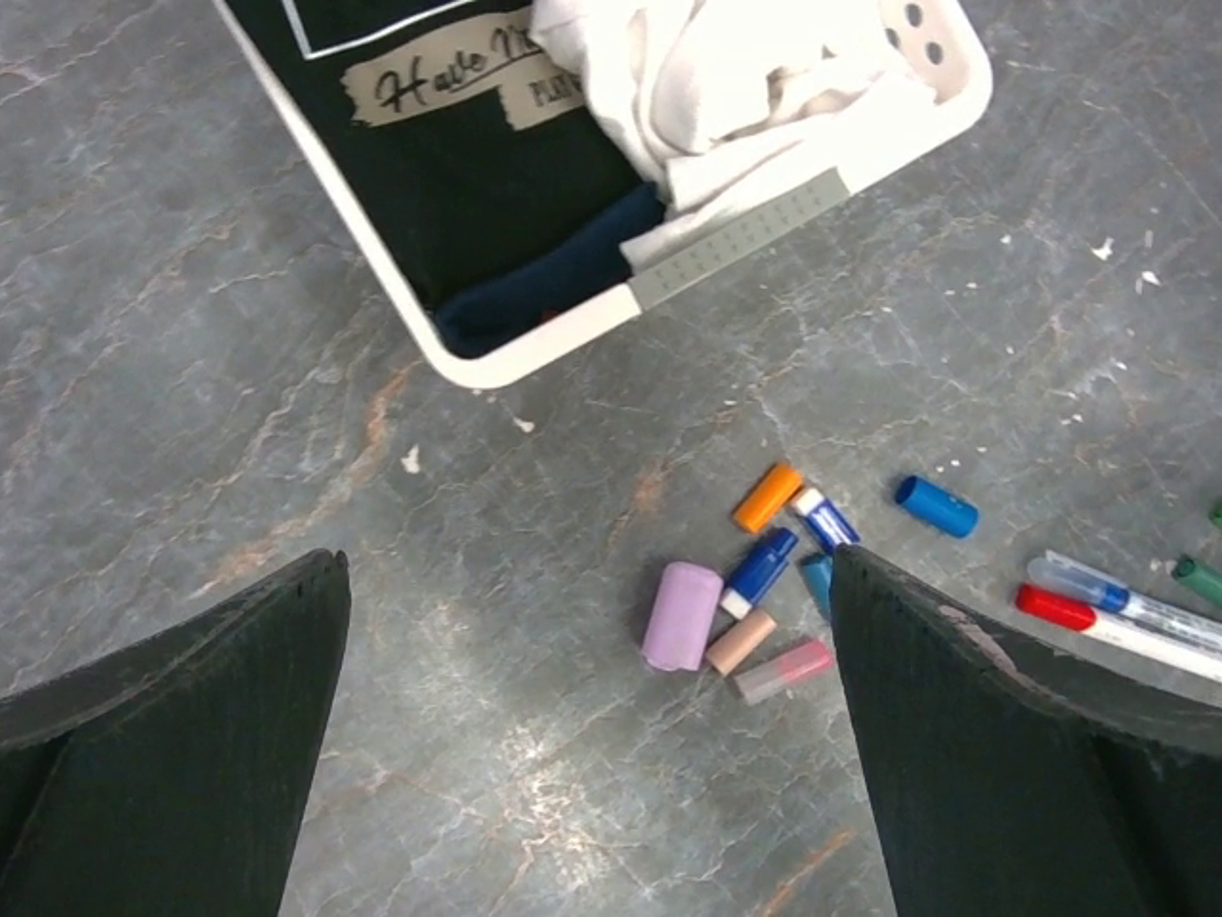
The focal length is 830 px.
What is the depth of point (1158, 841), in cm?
6.2
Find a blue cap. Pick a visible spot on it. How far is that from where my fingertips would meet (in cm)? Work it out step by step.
Where the fingertips would meet: pixel (586, 564), depth: about 14.9 cm
Blue cap: pixel (925, 497), depth: about 34.0 cm
Ahead = object depth - fingertip depth = 34.0 - 14.9 = 19.1 cm
Right of the fingertips: about 13.7 cm
Down from the fingertips: about -0.3 cm
Distance = sqrt(ahead^2 + right^2 + down^2) = sqrt(19.1^2 + 13.7^2 + (-0.3)^2) = 23.5 cm
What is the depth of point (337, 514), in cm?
32.9
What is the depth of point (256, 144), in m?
0.33
